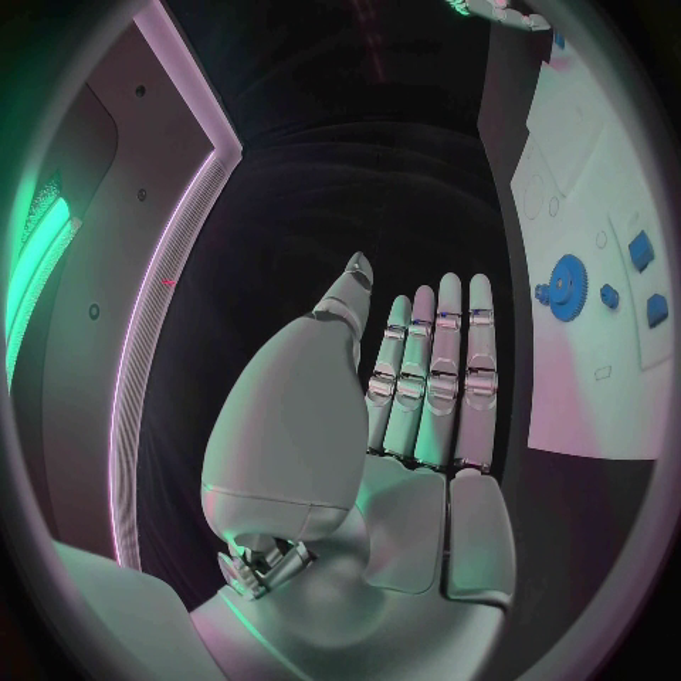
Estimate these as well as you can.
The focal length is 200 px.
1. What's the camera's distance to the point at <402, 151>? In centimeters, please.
75.2
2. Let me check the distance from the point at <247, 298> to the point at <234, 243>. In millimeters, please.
367
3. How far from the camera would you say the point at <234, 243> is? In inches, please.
35.6
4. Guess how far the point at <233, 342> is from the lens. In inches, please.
28.5
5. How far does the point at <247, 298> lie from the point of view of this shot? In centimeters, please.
76.1
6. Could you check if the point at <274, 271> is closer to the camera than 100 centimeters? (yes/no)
Yes.
